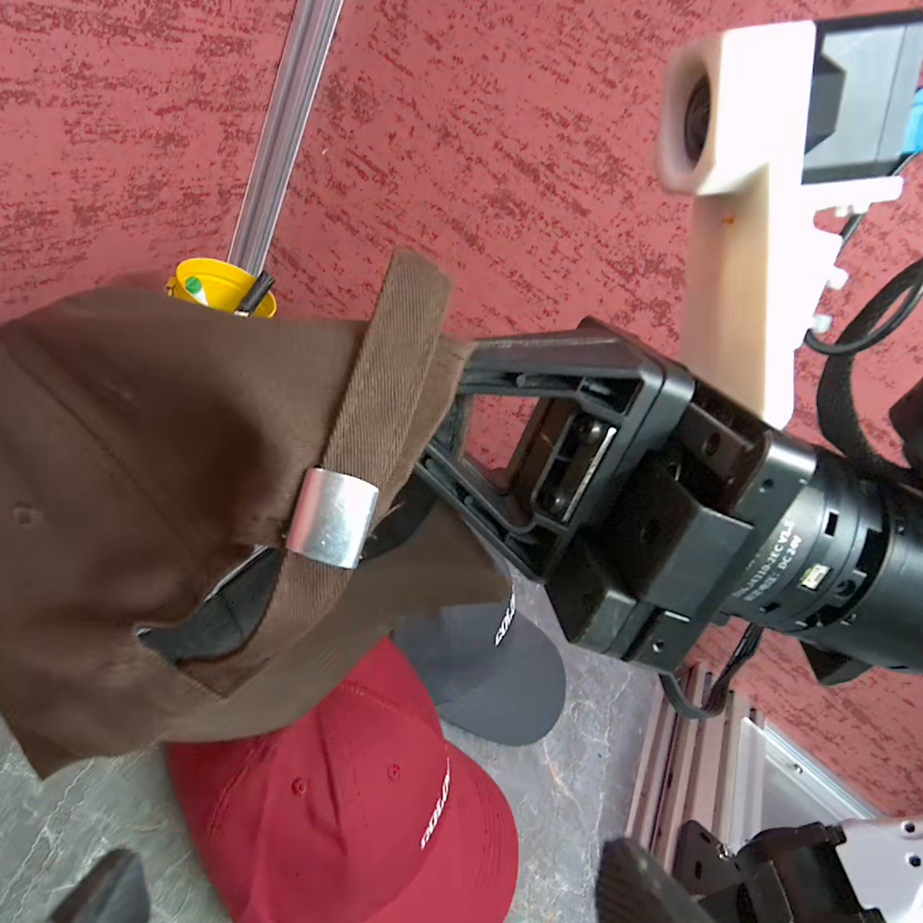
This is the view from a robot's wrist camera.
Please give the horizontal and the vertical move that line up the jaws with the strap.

0.7 centimetres right, then 5.3 centimetres up

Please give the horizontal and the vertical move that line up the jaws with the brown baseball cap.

6.1 centimetres left, then 1.6 centimetres up

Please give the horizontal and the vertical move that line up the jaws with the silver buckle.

0.8 centimetres left, then 2.3 centimetres up

